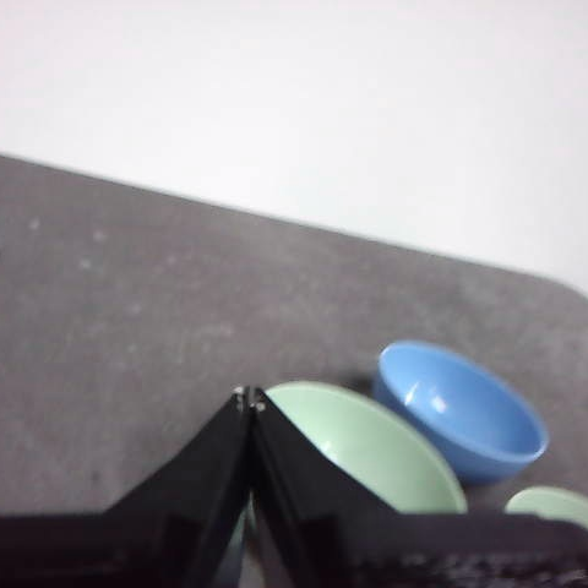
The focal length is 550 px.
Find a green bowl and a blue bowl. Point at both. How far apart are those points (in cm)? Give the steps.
Green bowl: at (375, 447), depth: about 38.0 cm
Blue bowl: at (462, 410), depth: about 49.7 cm
Offset in the image plane: about 10.4 cm
Depth offset = 49.7 - 38.0 = 11.7 cm
Total distance = sqrt(offset in the image plane^2 + depth offset^2) = sqrt(10.4^2 + 11.7^2) = 15.7 cm
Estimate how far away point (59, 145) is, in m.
0.731
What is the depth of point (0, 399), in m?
0.349
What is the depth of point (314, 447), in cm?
10.0
